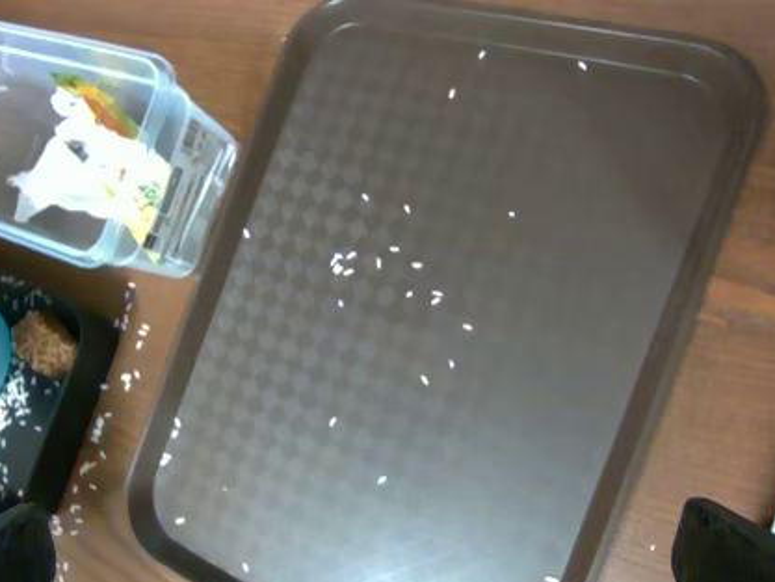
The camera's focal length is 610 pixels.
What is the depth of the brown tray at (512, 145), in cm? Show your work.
Physical span: about 30.5 cm
Edge pixels: (211, 241), (660, 404)
Span in the image = sqrt((660 - 211)^2 + (404 - 241)^2) = 478 px
Distance = focal length * physical span / span in the image = 610 * 30.5 / 478 = 38.9 cm
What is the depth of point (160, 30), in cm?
48.2
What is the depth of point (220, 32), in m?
0.461
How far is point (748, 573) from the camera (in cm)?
7.8
